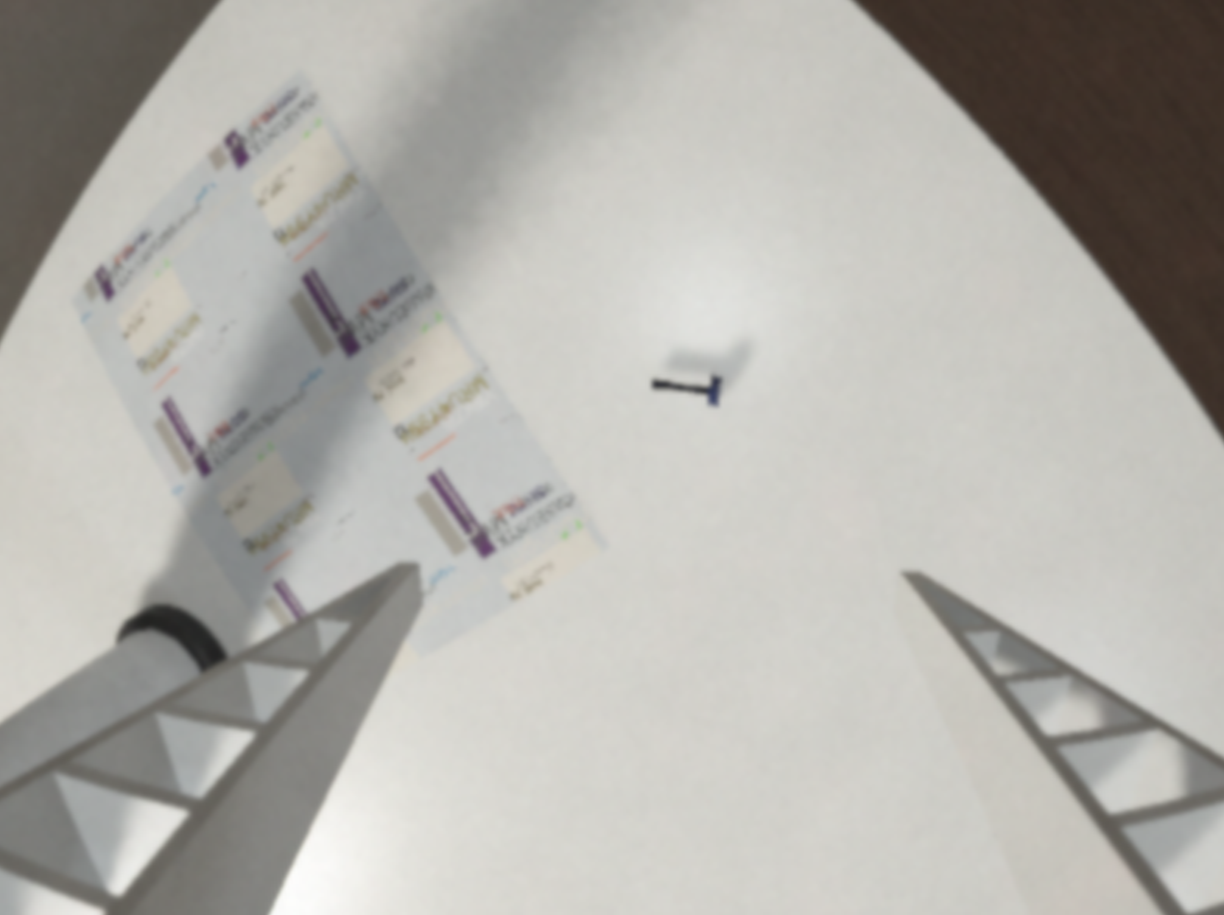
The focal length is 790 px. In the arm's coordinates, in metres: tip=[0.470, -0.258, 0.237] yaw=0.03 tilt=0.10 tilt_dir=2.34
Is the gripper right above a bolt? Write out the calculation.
Bolt: pixel (692, 387)
Where the gripper would land: (694, 414)
Offset right in the image ≈ -0.002 m
Offset up in the image ≈ 0.014 m
Image right, in the arm's axes = (cos(yaw), sin(yaw)) = (cos(0.03), sin(0.03)) = (1.000, 0.030)
Image up, in the arm's axes = (-sin(yaw), cos(yaw)) = (-0.030, 1.000)
Move = offset right · image right + offset up · image up = -0.002 · (1.000, 0.030) + 0.014 · (-0.030, 1.000) = (-0.002, 0.014) m
Target = tip + move = (0.470, -0.258) + (-0.002, 0.014) = (0.468, -0.244) m
Distance to move = √((-0.002)² + 0.014²) = 0.014 m
Lined up (within 0.02 m)? 0.014 < 0.02, so yes
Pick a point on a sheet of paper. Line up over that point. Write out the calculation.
Sheet of paper: pixel (322, 390)
Where the gripper would land: (694, 414)
Offset right in the image ≈ -0.193 m
Offset up in the image ≈ 0.006 m
Image right, in the arm's axes = (cos(yaw), sin(yaw)) = (cos(0.03), sin(0.03)) = (1.000, 0.030)
Image up, in the arm's axes = (-sin(yaw), cos(yaw)) = (-0.030, 1.000)
Move = offset right · image right + offset up · image up = -0.193 · (1.000, 0.030) + 0.006 · (-0.030, 1.000) = (-0.193, 0.000) m
Target = tip + move = (0.470, -0.258) + (-0.193, 0.000) = (0.277, -0.258) m
Distance to move = √((-0.193)² + 0.000²) = 0.193 m
Already lined up (within 0.02 m)? 0.193 ≥ 0.02, so no
